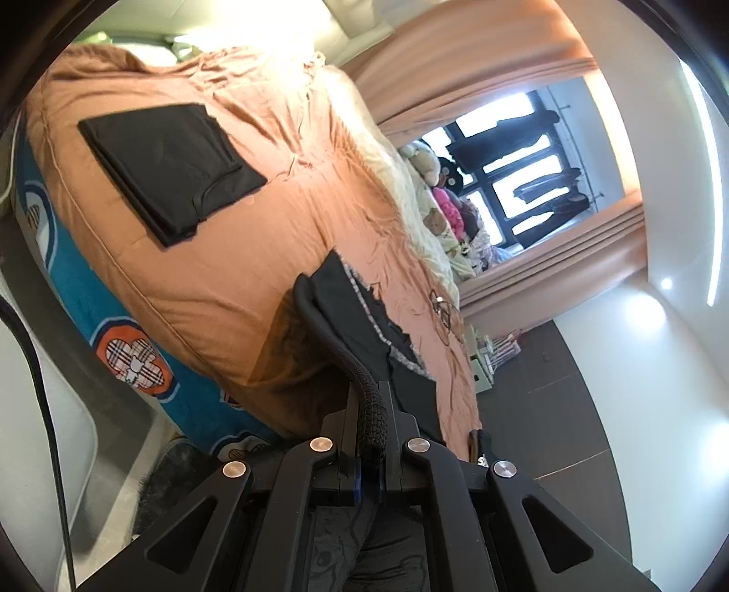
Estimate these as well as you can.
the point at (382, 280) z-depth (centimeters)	86.6
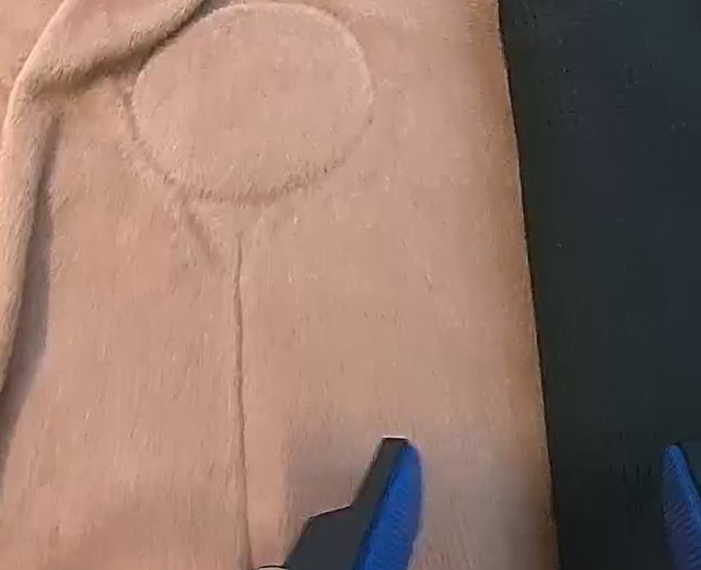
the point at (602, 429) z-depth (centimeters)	12.3
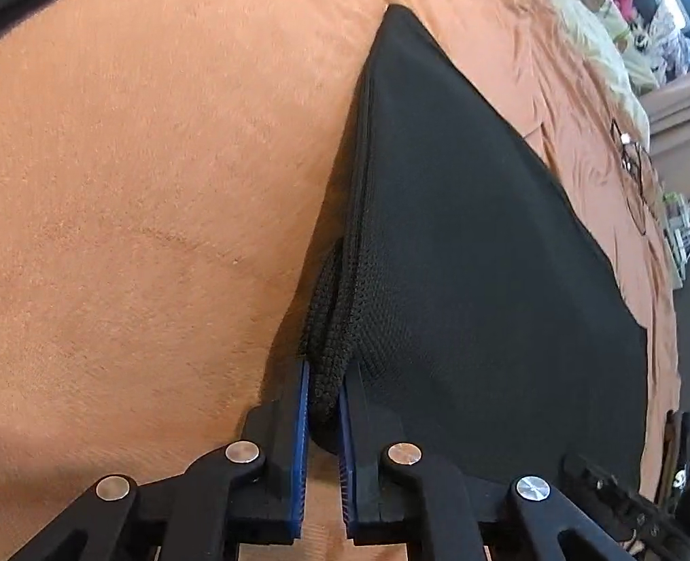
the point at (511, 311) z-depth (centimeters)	27.0
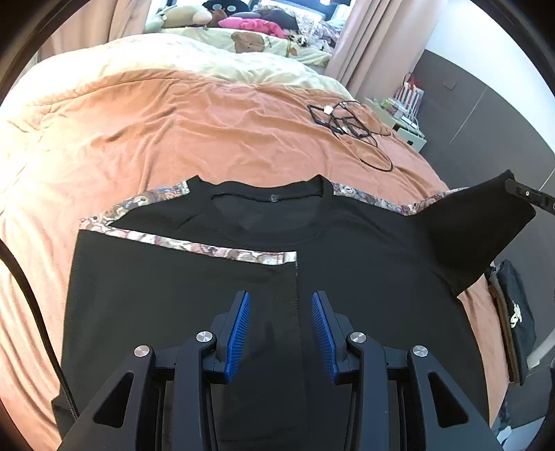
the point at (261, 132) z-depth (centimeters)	37.0
